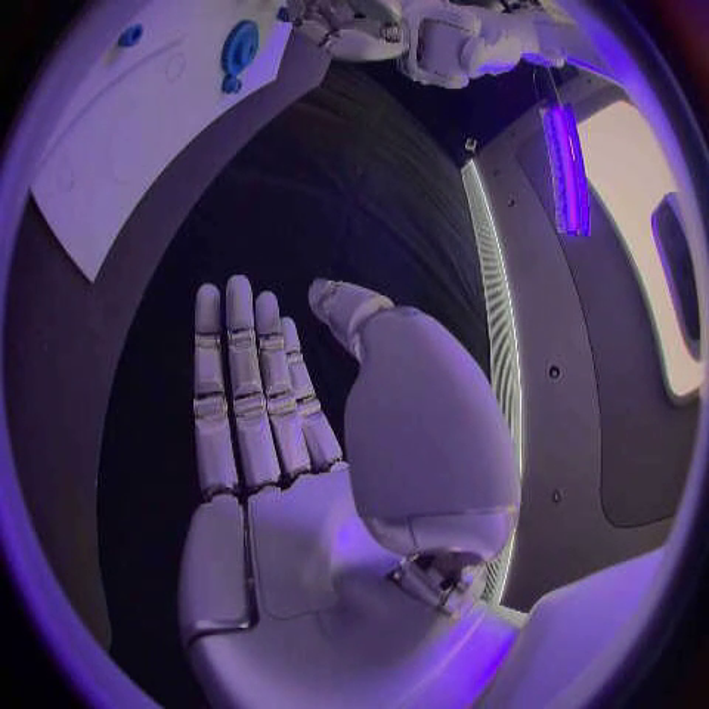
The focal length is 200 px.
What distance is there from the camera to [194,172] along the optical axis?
18.2 centimetres

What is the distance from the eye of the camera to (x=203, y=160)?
0.187m
